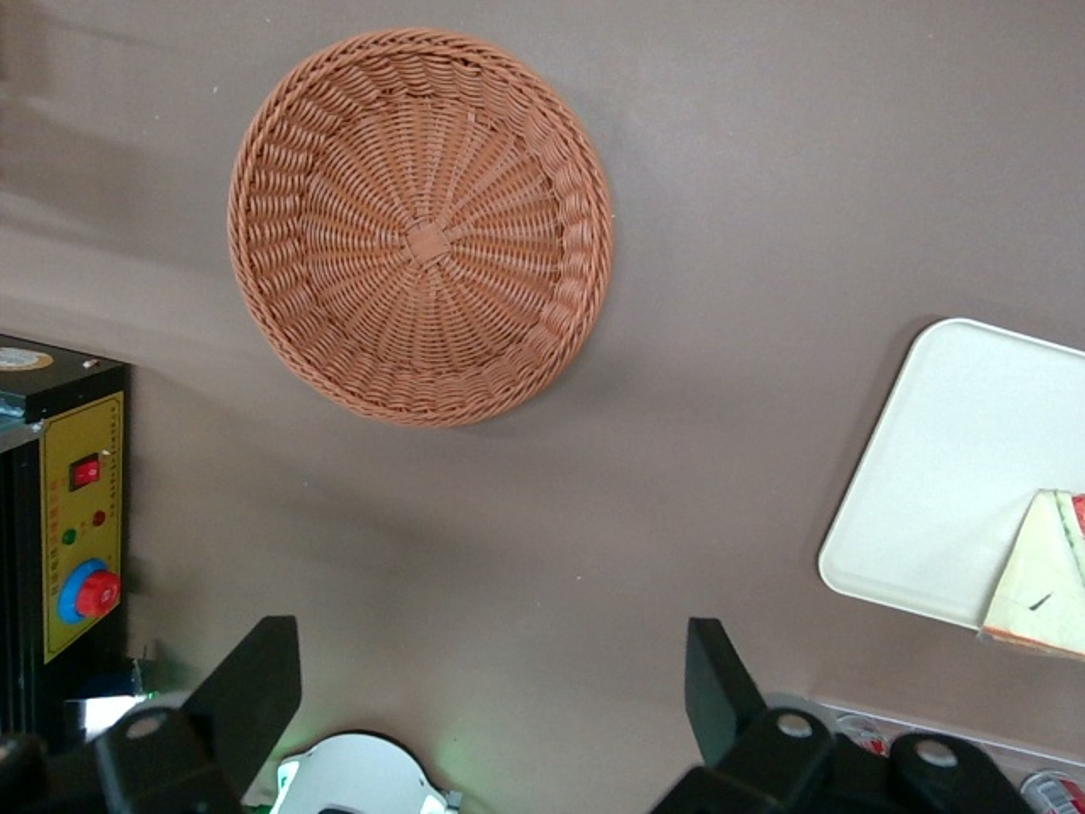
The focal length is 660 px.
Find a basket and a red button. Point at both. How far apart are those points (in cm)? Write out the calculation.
Basket: pixel (419, 202), depth ~ 52.8 cm
Red button: pixel (99, 592), depth ~ 58.0 cm
Offset across the image ~ 44.2 cm
Depth offset = 58.0 - 52.8 = 5.2 cm
Total distance = sqrt(offset across the image**2 + depth offset**2) = sqrt(44.2**2 + 5.2**2) = 44.5 cm
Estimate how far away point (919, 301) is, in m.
0.53
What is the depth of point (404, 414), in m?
0.54
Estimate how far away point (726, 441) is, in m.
0.58
